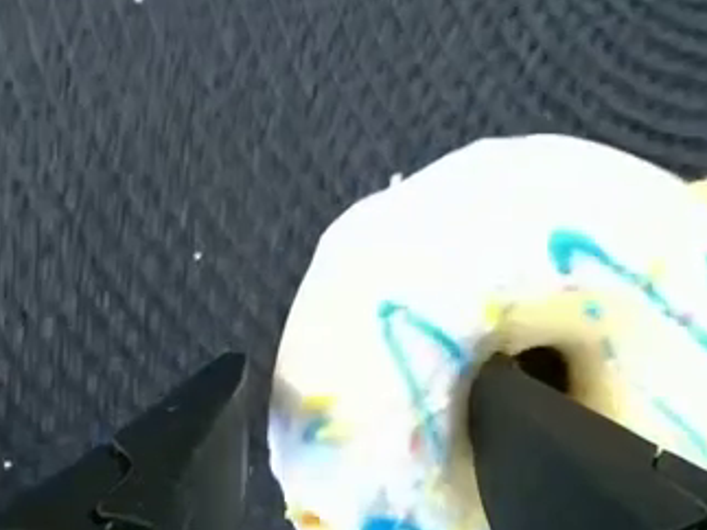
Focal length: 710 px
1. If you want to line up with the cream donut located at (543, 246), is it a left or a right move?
right
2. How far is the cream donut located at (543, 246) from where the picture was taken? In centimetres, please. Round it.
around 10 cm
